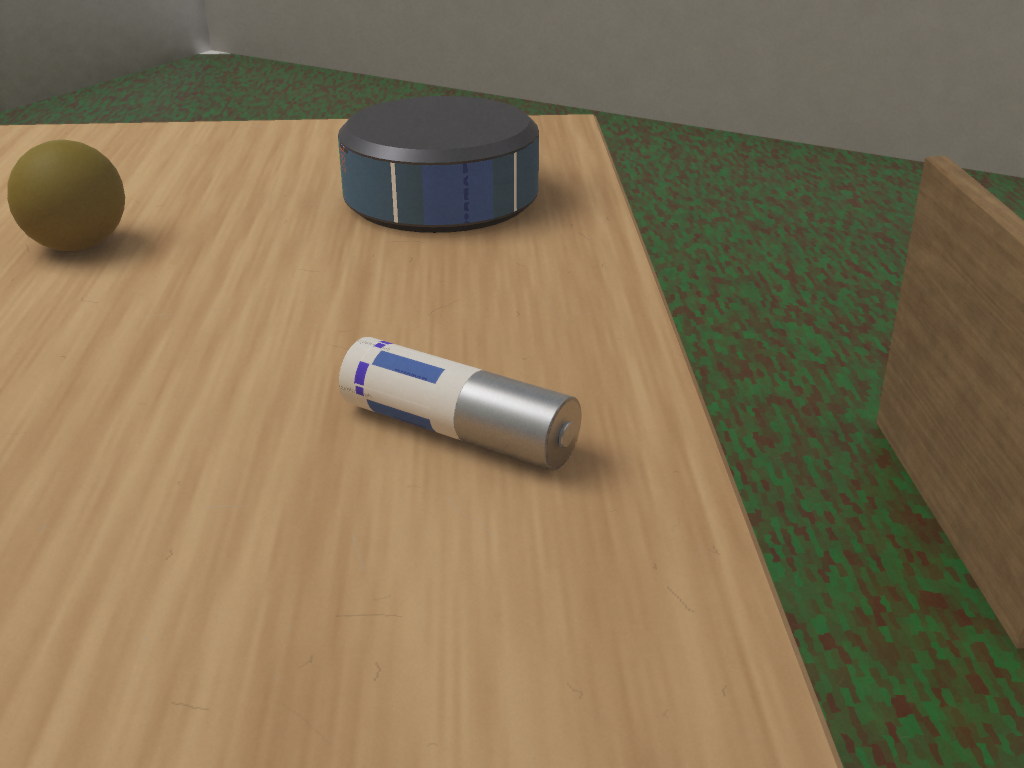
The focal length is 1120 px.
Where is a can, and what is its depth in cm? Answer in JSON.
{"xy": [439, 163], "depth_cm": 44.0}
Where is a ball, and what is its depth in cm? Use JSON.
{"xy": [66, 195], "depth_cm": 41.8}
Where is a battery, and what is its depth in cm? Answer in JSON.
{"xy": [462, 402], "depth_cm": 30.9}
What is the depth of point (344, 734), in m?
0.227
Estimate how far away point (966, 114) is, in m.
3.285
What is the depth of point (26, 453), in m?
0.318
